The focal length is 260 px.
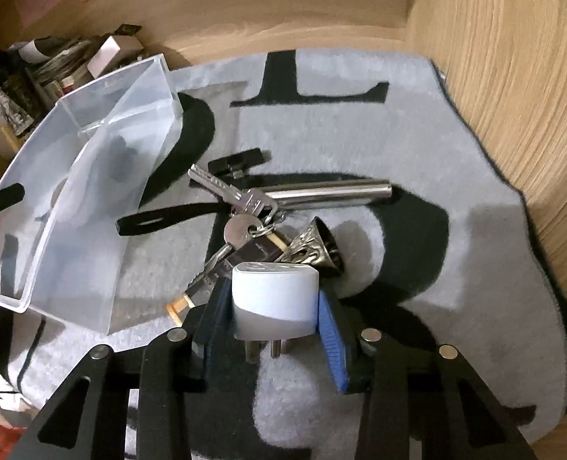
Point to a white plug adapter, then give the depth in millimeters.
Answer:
(274, 297), 104 millimeters

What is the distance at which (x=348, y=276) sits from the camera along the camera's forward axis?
142 millimetres

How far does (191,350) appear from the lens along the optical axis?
7.4 centimetres

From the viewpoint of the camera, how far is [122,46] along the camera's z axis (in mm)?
265

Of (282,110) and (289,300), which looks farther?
(282,110)

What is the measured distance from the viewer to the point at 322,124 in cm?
21.9

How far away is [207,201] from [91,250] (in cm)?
9.0

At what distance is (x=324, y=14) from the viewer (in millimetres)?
288

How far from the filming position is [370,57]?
0.852 ft

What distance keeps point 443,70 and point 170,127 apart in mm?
319

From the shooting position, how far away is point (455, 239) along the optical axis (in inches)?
5.65

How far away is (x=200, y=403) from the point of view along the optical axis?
0.360ft

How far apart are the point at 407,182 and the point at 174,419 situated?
0.189 meters

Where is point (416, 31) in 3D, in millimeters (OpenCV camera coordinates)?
(192, -276, 254)

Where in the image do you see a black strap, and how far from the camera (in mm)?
[168, 217], 125 mm

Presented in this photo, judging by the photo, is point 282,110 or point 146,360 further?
point 282,110

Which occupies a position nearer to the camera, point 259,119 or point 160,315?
point 160,315

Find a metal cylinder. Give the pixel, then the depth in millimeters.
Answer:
[329,191], 164 millimeters

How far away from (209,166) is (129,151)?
68 millimetres

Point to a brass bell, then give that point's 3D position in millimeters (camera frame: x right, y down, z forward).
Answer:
[312, 244], at (15, 7, 131)

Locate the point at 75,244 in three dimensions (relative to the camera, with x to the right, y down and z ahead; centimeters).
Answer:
(-11.7, 0.9, 11.4)
